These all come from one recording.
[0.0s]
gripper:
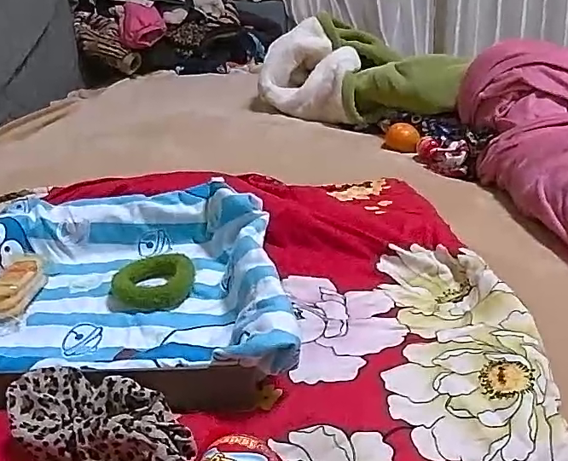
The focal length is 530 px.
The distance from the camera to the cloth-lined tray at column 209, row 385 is thirty-three centimetres.
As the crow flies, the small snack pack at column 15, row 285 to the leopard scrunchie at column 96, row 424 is twenty-one centimetres.
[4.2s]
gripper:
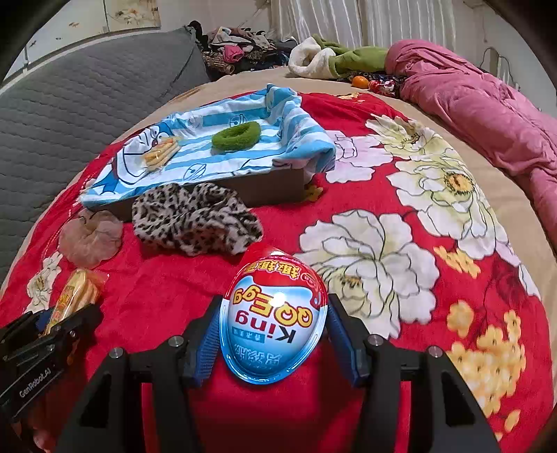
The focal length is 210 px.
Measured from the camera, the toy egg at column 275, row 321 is eight centimetres away.
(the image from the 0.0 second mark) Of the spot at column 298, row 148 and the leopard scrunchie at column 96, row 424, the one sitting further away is the spot at column 298, row 148.
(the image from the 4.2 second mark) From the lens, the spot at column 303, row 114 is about twenty-two centimetres away.
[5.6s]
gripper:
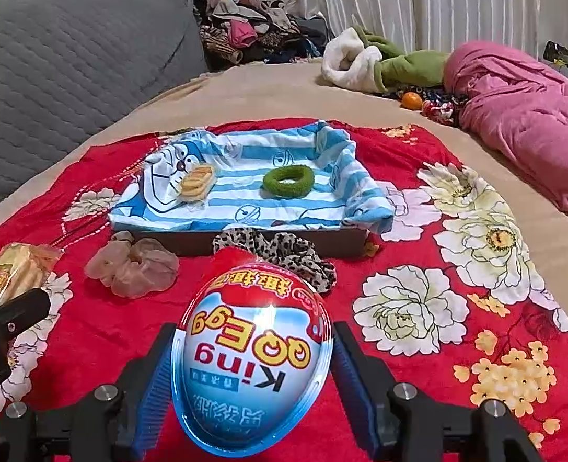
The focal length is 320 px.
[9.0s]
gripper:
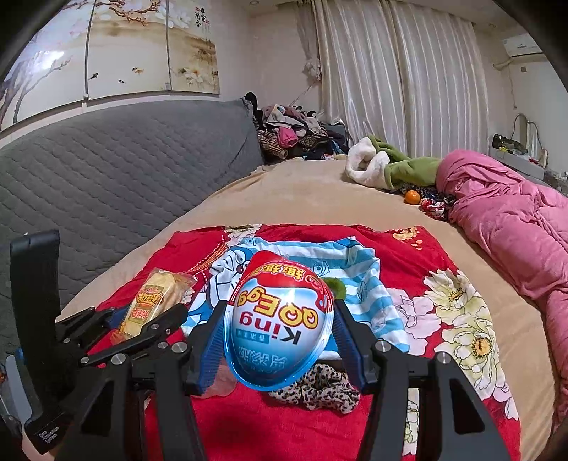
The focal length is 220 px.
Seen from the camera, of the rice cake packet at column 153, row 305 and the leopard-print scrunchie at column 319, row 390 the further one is the leopard-print scrunchie.
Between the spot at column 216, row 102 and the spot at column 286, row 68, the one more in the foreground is the spot at column 216, row 102.
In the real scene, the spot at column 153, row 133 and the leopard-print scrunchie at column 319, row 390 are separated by one hundred seven centimetres, point to point.
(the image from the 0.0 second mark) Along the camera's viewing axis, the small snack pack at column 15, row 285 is forty-two centimetres out.
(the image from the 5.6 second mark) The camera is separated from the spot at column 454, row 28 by two hundred centimetres.
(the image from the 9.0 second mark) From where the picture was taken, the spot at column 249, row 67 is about one hundred seventy-eight centimetres away.
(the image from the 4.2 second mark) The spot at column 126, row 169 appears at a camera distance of twenty-eight centimetres.
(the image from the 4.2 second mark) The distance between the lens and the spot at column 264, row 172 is eighteen centimetres.
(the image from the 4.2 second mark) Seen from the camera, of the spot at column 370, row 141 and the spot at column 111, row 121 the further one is the spot at column 111, row 121.
